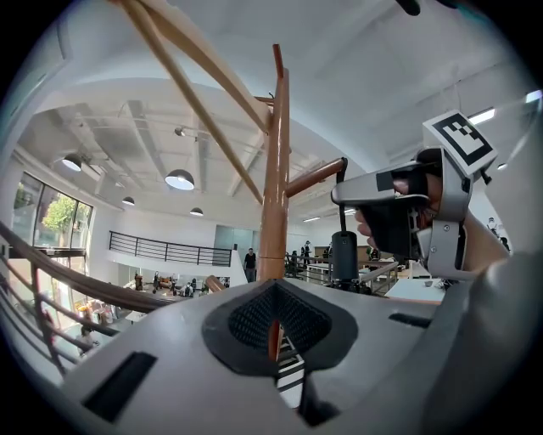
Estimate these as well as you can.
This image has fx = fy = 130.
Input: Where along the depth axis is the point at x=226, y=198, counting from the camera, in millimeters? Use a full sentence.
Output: The point at x=226, y=198 appears at a camera distance of 5834 millimeters.
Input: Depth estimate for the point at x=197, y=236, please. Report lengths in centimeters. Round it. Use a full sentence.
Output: The point at x=197, y=236 sits 538 centimeters from the camera.
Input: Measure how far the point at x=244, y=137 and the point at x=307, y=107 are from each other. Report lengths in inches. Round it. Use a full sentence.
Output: A string stretched from the point at x=244, y=137 to the point at x=307, y=107 would measure 81 inches.
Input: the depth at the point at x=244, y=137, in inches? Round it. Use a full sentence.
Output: The estimated depth of the point at x=244, y=137 from the camera is 105 inches.
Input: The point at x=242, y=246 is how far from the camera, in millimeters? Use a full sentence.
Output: Relative to the camera, the point at x=242, y=246 sits at a depth of 6327 millimeters.
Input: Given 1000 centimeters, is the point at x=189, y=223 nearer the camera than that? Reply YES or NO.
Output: YES
